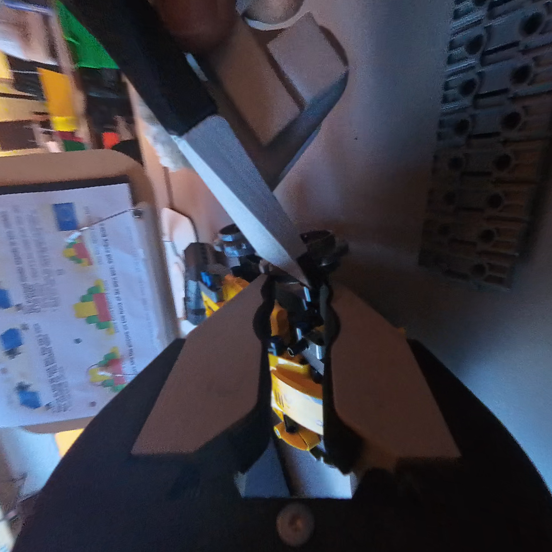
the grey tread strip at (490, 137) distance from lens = 10.6 cm
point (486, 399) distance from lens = 12.0 cm
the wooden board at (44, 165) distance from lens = 39.2 cm
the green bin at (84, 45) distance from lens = 35.4 cm
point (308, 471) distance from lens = 27.4 cm
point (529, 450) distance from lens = 10.7 cm
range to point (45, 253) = 39.7 cm
